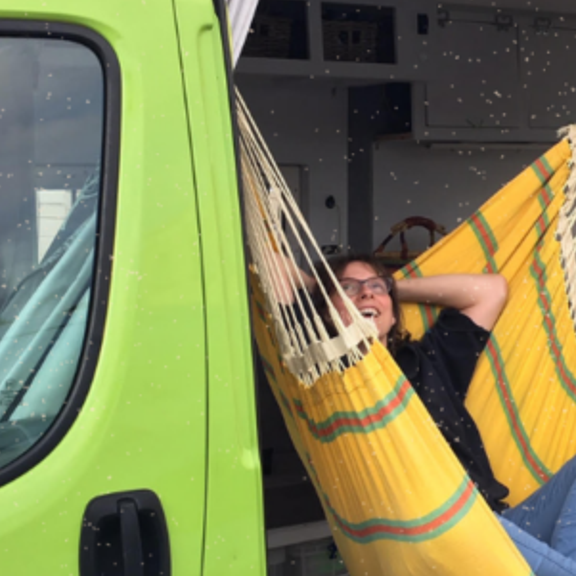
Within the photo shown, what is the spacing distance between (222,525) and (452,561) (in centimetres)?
69

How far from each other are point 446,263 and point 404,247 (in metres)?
2.51

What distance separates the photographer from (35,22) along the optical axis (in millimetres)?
1583

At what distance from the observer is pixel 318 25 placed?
16.3 feet

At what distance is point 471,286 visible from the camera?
3003 mm

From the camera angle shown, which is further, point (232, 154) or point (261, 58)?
point (261, 58)

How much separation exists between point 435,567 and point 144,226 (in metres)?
0.96

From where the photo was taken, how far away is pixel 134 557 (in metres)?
1.56

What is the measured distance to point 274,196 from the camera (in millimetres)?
2114

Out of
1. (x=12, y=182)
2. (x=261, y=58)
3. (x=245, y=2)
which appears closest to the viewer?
(x=12, y=182)

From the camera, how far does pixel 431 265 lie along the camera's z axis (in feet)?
10.1

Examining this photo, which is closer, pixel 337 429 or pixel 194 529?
pixel 194 529

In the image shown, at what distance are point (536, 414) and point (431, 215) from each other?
9.79 feet

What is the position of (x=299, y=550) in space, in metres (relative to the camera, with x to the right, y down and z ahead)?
(0.04, 0.81, 3.57)

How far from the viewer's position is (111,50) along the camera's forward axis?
163 cm

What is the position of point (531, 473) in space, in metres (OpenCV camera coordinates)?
(0.65, 0.50, 3.06)

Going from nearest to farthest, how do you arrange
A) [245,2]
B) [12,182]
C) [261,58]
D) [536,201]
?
[12,182] → [245,2] → [536,201] → [261,58]

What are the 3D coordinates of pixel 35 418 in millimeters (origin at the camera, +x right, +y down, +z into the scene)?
(-332, 172, 1565)

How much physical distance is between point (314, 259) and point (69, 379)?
93 centimetres

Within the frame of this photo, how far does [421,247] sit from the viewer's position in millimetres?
5692

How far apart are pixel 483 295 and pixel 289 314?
967mm

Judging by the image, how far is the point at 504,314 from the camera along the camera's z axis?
3077mm
